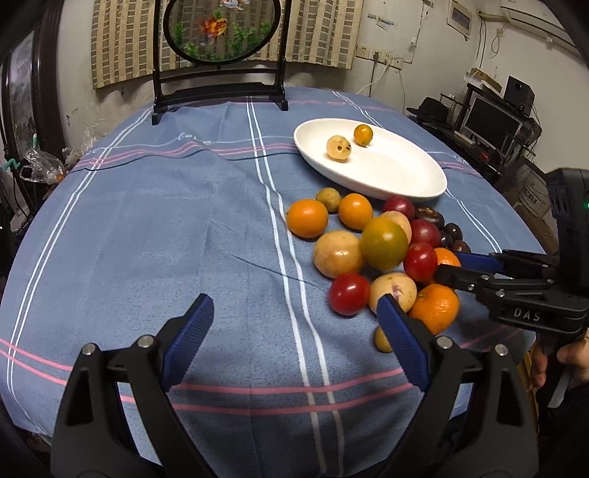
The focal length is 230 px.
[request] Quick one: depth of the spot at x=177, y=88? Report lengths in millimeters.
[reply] Roughly 923mm from the viewpoint.
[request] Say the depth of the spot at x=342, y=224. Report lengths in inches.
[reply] Maybe 9.4in.
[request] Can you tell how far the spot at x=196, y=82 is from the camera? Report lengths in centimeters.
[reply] 93.0cm, roughly.
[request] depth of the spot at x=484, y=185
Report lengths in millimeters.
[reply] 375mm or so.
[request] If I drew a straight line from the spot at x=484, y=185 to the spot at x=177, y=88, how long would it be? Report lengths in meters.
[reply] Somewhere around 1.387m.
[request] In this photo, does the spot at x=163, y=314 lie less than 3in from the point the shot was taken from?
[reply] No
